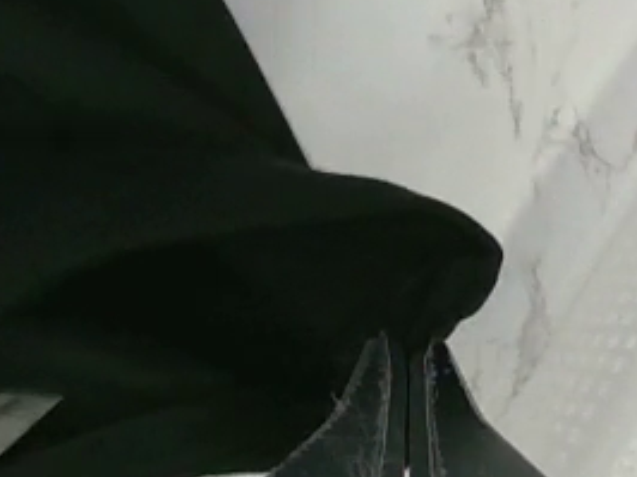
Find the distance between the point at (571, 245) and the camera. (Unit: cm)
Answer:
Approx. 42.3 cm.
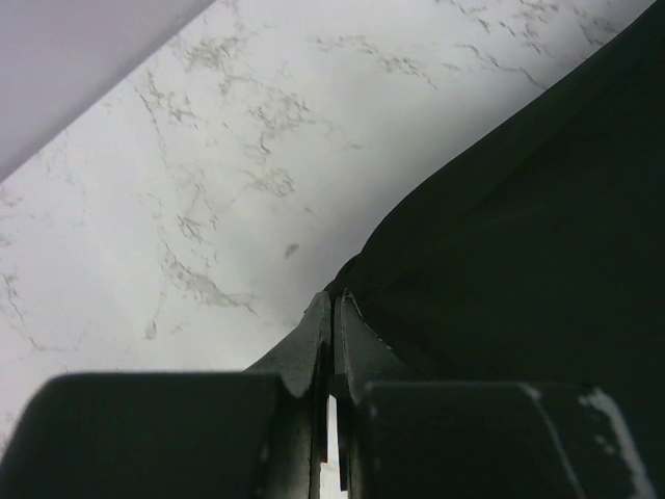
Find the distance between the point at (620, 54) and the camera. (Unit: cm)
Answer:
Approx. 22.2 cm.
